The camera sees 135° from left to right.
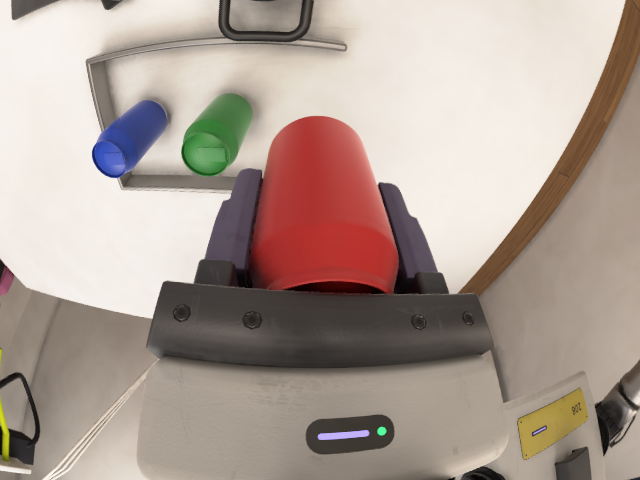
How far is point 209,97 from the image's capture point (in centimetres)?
25.3

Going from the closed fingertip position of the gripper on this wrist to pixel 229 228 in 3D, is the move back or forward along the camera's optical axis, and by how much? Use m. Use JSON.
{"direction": "back", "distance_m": 0.044}

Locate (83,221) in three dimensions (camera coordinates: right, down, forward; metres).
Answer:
(-0.451, -0.035, 0.378)

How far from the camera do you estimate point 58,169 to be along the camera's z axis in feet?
0.944

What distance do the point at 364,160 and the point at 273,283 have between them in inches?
2.56

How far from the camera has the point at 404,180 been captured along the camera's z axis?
1.138ft

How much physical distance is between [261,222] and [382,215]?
0.040m

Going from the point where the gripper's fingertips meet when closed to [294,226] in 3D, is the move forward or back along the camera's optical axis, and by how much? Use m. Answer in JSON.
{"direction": "back", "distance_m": 0.056}

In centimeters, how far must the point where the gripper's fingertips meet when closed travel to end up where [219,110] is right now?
15.2

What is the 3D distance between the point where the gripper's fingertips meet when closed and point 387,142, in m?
0.217

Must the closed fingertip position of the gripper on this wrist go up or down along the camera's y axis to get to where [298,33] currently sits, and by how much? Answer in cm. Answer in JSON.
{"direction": "up", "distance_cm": 15.4}

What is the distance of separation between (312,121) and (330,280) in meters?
0.081

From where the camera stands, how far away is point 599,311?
91.4cm

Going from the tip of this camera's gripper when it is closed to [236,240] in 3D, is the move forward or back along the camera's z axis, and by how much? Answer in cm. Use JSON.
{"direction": "back", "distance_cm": 4.7}

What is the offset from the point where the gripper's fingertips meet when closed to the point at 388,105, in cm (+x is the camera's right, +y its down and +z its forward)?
(7.8, -13.2, 13.8)

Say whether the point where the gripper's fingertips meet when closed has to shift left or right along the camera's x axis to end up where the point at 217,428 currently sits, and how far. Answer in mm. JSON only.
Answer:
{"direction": "left", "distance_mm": 19}

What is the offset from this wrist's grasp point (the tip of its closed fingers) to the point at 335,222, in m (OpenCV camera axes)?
(0.006, 0.012, -0.057)

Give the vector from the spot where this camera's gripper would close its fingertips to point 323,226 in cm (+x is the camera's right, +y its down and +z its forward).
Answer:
(0.3, 1.3, -5.7)

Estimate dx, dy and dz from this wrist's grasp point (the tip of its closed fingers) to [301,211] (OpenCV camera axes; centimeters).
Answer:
(-0.3, 0.8, -5.3)

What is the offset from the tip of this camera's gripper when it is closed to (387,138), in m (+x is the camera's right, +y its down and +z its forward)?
(0.082, -0.104, 0.170)
